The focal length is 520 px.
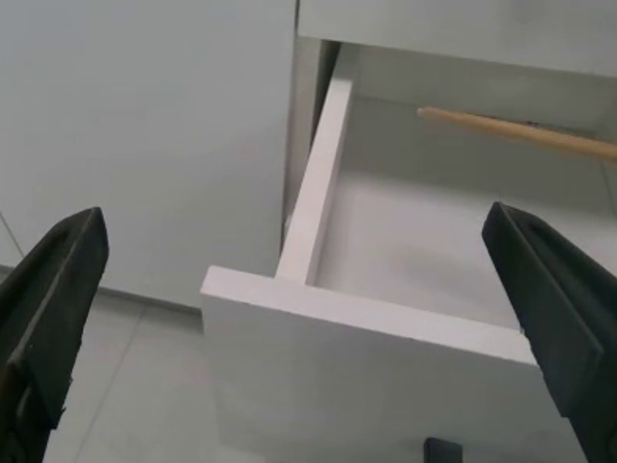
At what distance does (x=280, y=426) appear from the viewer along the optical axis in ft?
1.085

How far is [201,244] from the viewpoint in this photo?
1.925 feet

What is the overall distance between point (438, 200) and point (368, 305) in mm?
315

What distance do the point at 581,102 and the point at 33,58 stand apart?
1.845 feet

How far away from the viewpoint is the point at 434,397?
26.5 centimetres

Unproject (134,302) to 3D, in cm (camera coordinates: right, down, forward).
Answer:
(-27.9, 11.1, 78.7)

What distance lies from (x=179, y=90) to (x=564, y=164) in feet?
1.367

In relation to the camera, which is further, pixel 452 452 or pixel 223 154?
pixel 223 154

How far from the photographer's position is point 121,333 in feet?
2.462

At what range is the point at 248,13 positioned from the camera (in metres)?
0.383

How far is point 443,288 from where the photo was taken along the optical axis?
18.14 inches

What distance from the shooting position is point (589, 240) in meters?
0.518

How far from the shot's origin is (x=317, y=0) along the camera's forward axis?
1.212 ft

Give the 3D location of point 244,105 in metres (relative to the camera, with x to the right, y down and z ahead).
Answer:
(-0.058, -0.108, 0.444)

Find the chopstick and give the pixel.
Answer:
(561, 143)

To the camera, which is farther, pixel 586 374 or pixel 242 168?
pixel 242 168

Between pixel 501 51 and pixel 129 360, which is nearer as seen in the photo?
pixel 501 51

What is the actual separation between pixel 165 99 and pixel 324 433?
0.309 m
